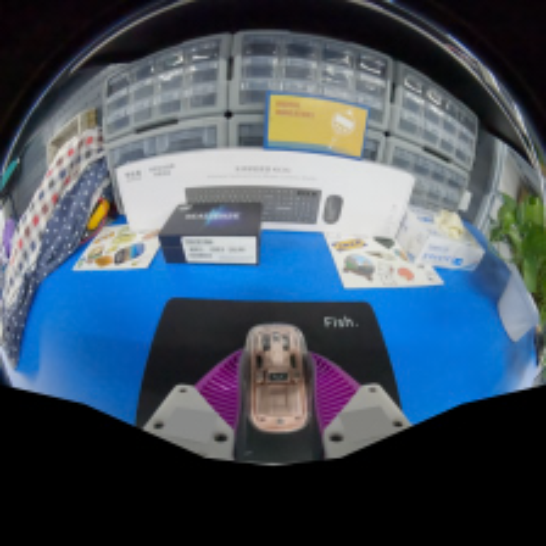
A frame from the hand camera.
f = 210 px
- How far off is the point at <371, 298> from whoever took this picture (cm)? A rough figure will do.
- 27 cm.
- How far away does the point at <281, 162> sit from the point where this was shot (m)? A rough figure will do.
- 0.29 m.
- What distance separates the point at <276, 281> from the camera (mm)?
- 283 mm.
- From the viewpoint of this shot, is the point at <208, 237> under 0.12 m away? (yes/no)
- No.
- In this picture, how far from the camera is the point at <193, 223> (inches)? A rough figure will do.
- 11 in.
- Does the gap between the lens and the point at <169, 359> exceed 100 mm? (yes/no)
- Yes.
